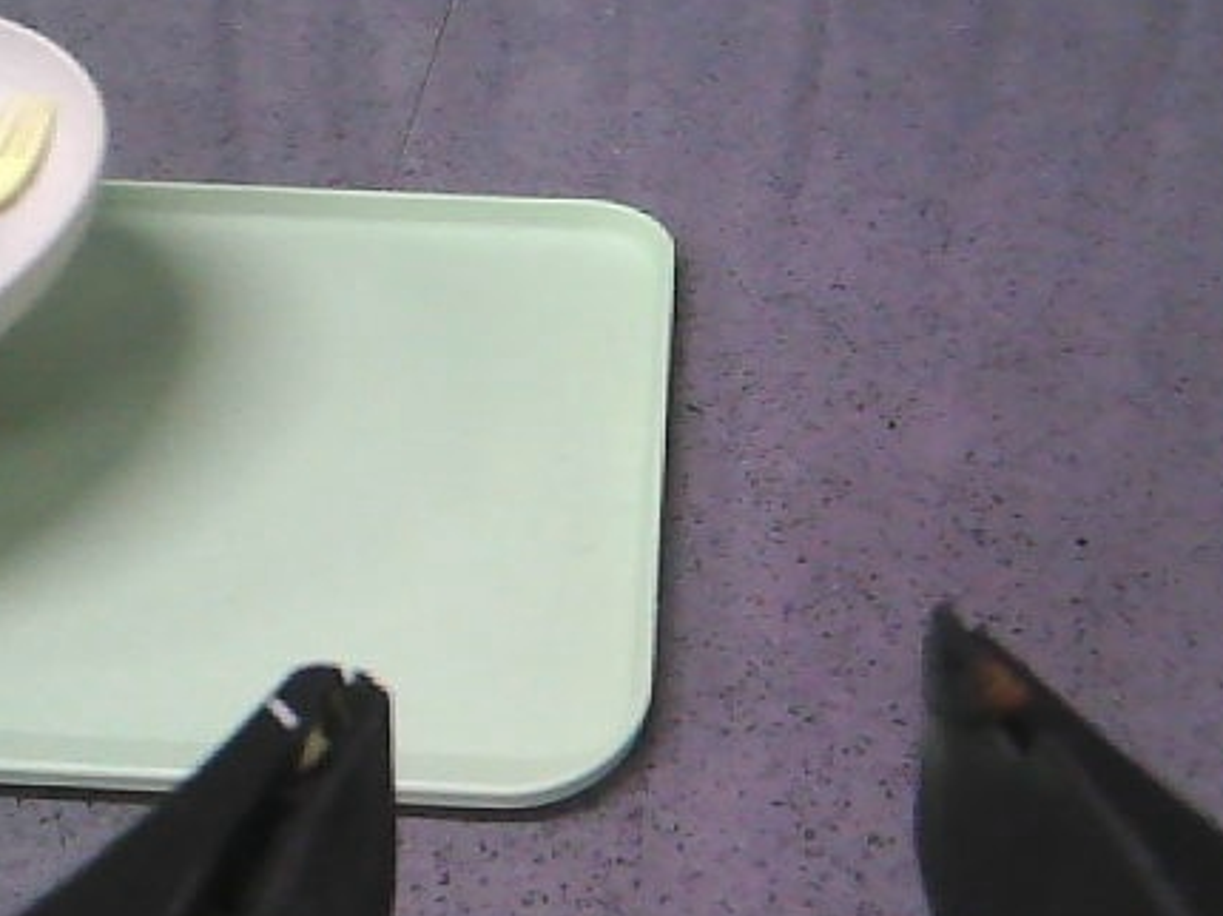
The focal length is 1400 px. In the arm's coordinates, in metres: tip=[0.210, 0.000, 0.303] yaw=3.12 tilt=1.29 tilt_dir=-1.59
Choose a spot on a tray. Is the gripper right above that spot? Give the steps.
Tray: pixel (297, 425)
Going straight down, the gripper lands: below the picture
Offset right in the picture: about -0.112 m
Offset up in the picture: about 0.272 m
Picture right, in the arm's axes = (cos(yaw), sin(yaw)) = (cos(3.12), sin(3.12)) = (-1.000, 0.022)
Picture up, in the arm's axes = (-sin(yaw), cos(yaw)) = (-0.022, -1.000)
Move = offset right * picture right + offset up * picture up = -0.112 * (-1.000, 0.022) + 0.272 * (-0.022, -1.000) = (0.106, -0.274) m
Target = tip + move = (0.210, 0.000) + (0.106, -0.274) = (0.316, -0.274) m
Length of the move = sqrt(0.106^2 + (-0.274)^2) = 0.294 m
Lined up (within 0.02 m)? 0.294 >= 0.02, so no
